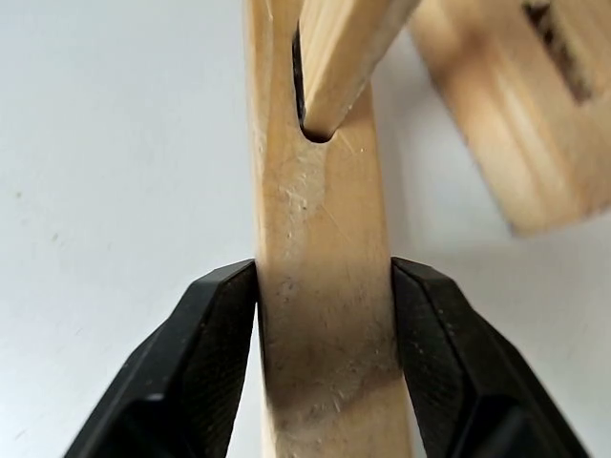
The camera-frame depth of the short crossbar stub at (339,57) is 2.4 inches.
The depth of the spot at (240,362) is 3.0 inches.
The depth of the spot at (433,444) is 2.5 inches.
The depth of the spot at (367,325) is 3.3 inches.
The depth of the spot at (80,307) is 4.4 inches.
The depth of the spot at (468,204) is 5.3 inches.
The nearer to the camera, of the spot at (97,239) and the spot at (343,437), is the spot at (343,437).
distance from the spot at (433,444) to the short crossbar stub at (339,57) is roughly 3.3 inches
